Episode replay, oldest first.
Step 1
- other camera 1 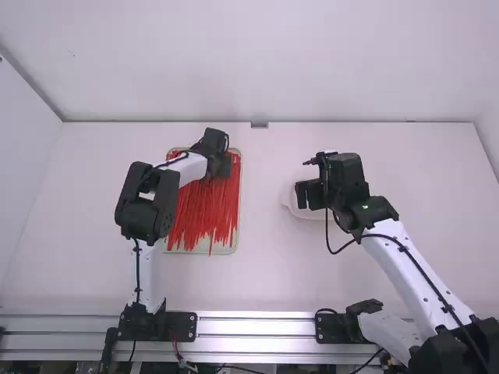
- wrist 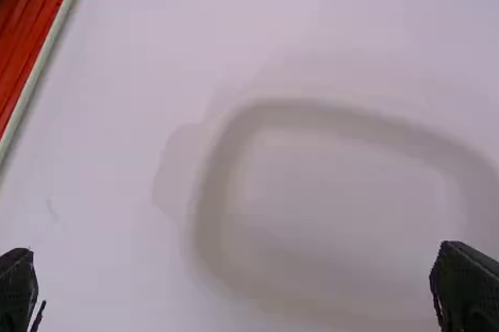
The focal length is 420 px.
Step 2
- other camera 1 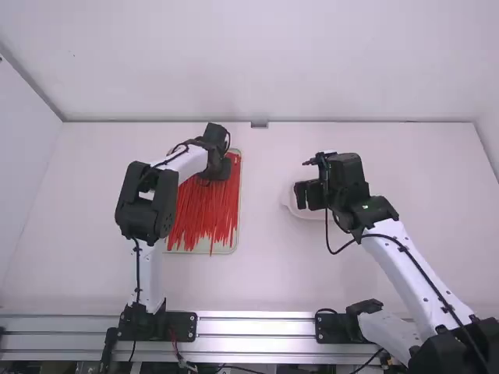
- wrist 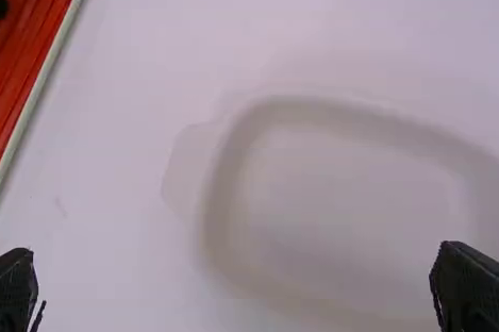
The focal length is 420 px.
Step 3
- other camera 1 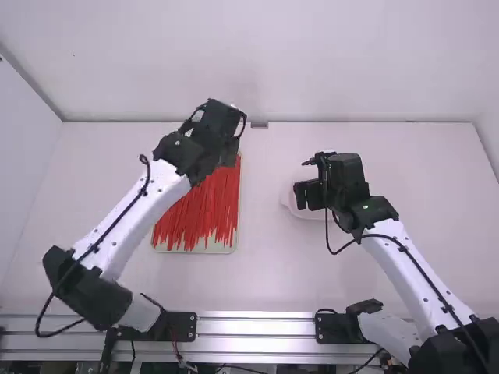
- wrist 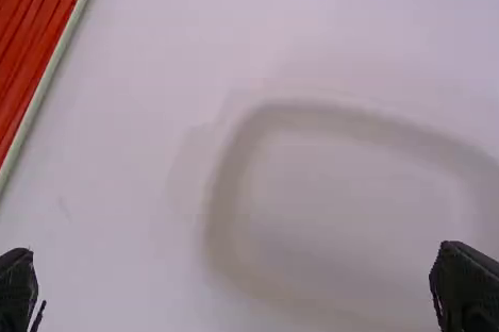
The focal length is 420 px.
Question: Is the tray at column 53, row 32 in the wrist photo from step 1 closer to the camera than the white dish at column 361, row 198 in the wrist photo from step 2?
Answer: no

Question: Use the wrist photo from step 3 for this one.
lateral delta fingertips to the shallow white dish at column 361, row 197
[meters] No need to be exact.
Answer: 0.09 meters to the right

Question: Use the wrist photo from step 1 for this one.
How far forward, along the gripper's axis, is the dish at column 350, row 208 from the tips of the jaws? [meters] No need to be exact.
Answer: 0.16 meters

